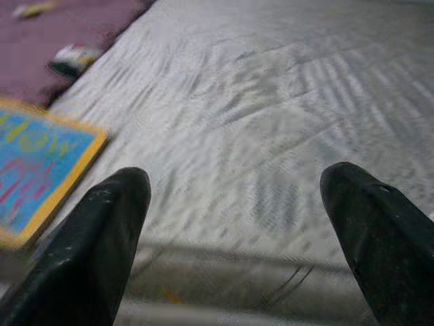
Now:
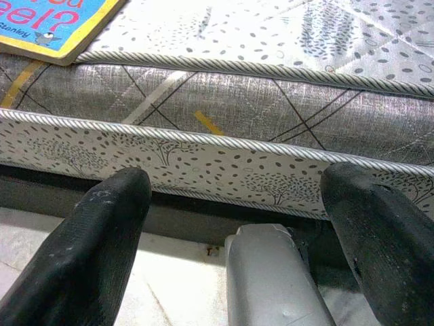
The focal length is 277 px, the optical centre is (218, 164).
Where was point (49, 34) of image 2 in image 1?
[13, 210]
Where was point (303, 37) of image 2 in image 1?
[257, 208]
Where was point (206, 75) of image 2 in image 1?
[170, 253]
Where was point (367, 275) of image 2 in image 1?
on the gripper
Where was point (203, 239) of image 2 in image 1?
out of view
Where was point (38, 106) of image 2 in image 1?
out of view
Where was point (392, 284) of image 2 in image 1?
on the gripper
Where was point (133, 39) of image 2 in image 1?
hidden
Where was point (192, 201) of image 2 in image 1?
out of view
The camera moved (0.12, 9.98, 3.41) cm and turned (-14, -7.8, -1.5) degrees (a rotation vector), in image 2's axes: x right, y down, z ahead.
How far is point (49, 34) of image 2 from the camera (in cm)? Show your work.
Same point in image 1: (13, 210)
Lens distortion: small
Without the rotation = (13, 210) rotated by (14, 7.8, 1.5) degrees = (67, 136)
Parallax in y = 136 - 34 = 102 px
Pixels from centre = 136 - 164 = -28 px
Depth = (focal length * move down - pixels from centre * move ahead) / parallax = (277 * 9.98 - (-28) * 3.41) / 102 = (2764.46 - (-95.48)) / 102 = 2859.94 / 102 = 28.0 cm
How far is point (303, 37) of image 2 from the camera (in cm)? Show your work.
Same point in image 1: (257, 208)
Lens distortion: small
Without the rotation = (257, 208) rotated by (14, 7.8, 1.5) degrees = (296, 142)
Parallax in y = 142 - 37 = 105 px
Pixels from centre = 142 - 164 = -22 px
Depth = (focal length * move down - pixels from centre * move ahead) / parallax = (277 * 9.98 - (-22) * 3.41) / 105 = (2764.46 - (-75.02)) / 105 = 2839.48 / 105 = 27.0 cm
